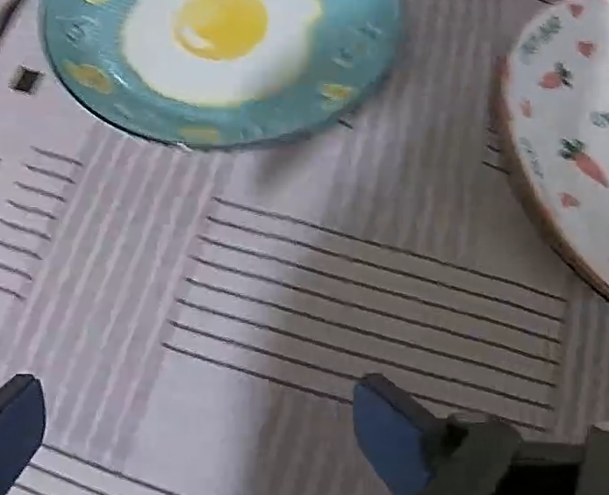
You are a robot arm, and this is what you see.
[request] What is the distance between the camera and the striped mat at (x=272, y=306)?
[reply] Approx. 11.2 inches.
[request] What is the distance between the camera and pixel (x=123, y=125)?
[reply] Approx. 11.4 inches.
[request] What is the distance between the camera and pixel (x=555, y=39)?
[reply] Approx. 12.8 inches.
[request] What is the distance between the camera and pixel (x=594, y=128)?
[reply] Approx. 12.5 inches.
[request] What is the distance between the camera and pixel (x=134, y=109)?
[reply] Approx. 12.1 inches.
[request] What is the distance between the camera and pixel (x=329, y=460)?
[reply] Approx. 10.2 inches.
[request] Taking depth into account, what's the distance between the striped mat at (x=272, y=306) and pixel (x=594, y=128)?
[reply] Approx. 7.5 inches.
[request] In this image, which is closer: pixel (x=248, y=254) or pixel (x=167, y=36)?
[reply] Pixel (x=248, y=254).
